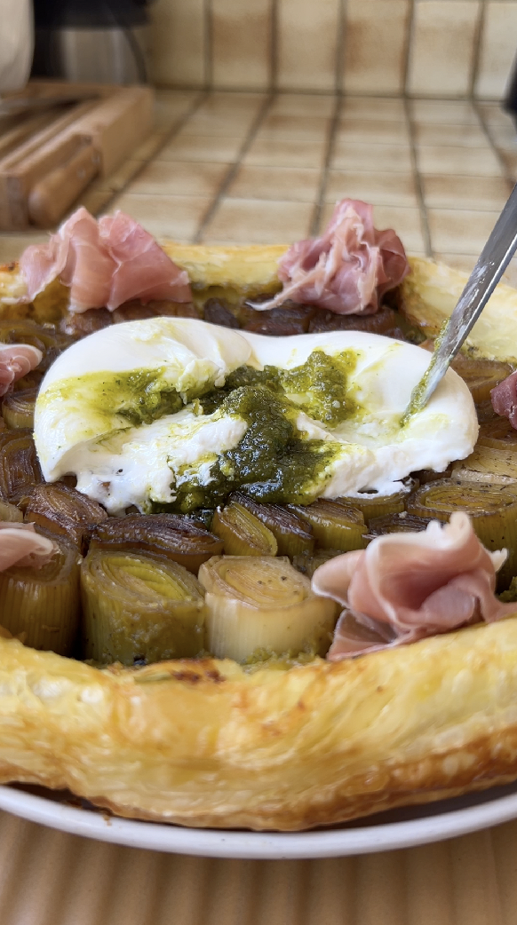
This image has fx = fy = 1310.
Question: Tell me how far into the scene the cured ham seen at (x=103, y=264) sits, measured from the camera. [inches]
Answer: 17.4

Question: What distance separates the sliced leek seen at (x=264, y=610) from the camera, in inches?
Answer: 12.5

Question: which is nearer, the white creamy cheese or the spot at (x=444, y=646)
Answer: spot at (x=444, y=646)

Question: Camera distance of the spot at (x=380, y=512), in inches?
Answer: 13.9

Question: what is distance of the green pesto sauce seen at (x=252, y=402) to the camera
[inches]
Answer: 14.4

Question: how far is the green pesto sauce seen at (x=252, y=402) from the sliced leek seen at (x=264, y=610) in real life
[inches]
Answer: 2.8

